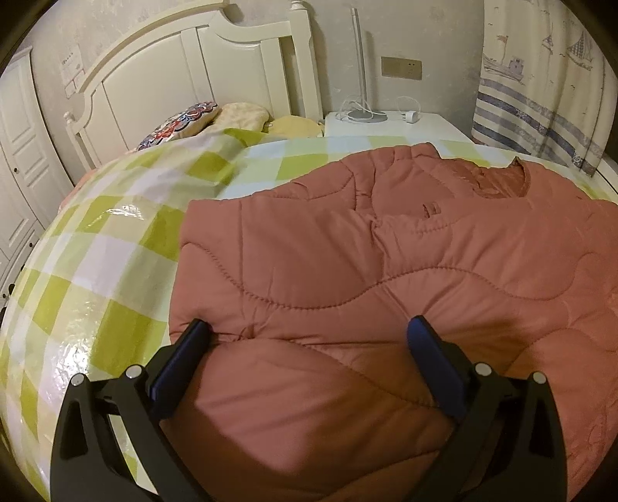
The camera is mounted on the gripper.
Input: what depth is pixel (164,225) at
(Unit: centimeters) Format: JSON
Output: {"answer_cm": 19.8}
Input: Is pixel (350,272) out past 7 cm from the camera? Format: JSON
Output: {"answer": true}
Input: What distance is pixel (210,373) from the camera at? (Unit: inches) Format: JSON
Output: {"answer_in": 3.7}
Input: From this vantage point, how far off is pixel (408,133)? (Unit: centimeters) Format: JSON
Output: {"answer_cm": 66.5}
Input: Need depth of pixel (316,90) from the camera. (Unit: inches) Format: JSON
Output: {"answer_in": 30.9}
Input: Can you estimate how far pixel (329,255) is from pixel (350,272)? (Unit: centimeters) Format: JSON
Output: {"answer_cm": 1.4}
